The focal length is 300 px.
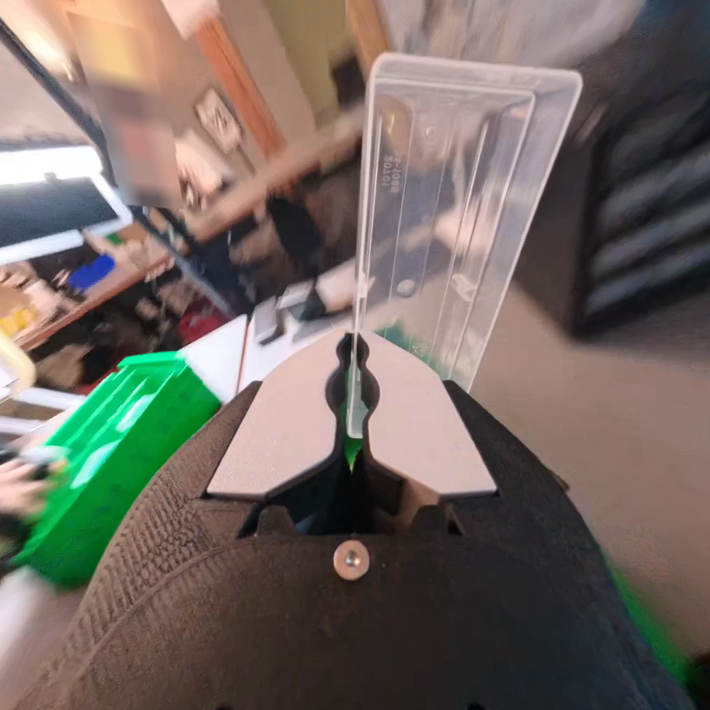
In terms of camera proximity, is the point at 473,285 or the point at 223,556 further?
the point at 473,285

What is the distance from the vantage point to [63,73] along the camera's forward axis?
3.337 m

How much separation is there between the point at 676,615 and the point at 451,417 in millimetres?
252

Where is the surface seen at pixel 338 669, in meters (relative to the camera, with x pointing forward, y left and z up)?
(0.039, 0.002, -0.041)

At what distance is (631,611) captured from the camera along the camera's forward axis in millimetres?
195

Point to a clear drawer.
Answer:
(453, 215)

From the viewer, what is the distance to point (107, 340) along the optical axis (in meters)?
2.137

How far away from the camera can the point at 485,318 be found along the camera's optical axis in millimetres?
144

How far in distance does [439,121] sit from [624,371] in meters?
0.314

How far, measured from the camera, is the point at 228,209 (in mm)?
1654

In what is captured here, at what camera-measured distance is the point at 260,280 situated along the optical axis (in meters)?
2.470

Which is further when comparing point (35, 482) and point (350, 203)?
point (350, 203)

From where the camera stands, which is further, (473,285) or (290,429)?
(473,285)

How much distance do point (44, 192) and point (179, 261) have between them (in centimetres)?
24.2

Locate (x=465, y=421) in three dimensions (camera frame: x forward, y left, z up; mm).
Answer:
(80, -30, -18)

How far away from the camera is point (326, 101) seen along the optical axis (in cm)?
404.7

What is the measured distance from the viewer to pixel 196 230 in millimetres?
1638

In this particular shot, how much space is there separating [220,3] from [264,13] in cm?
79.0
